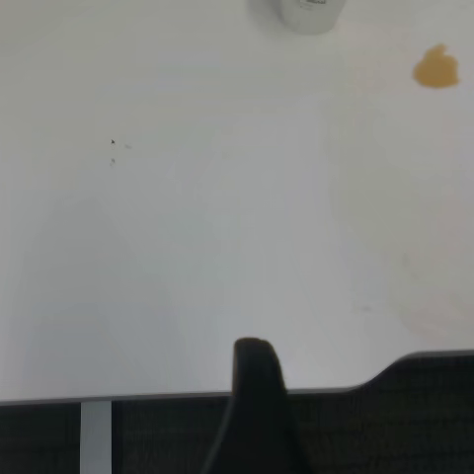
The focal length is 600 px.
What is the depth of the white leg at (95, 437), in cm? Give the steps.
True span ≈ 5.8 cm
Edge pixels: (80, 437), (111, 437)
Apparent span = 111 - 80 = 31 px
Depth = focal length × true span / apparent span = 600 × 5.8 / 31 = 112.3 cm
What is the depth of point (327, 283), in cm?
49.1
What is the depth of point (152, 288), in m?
0.49
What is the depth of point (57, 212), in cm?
52.4
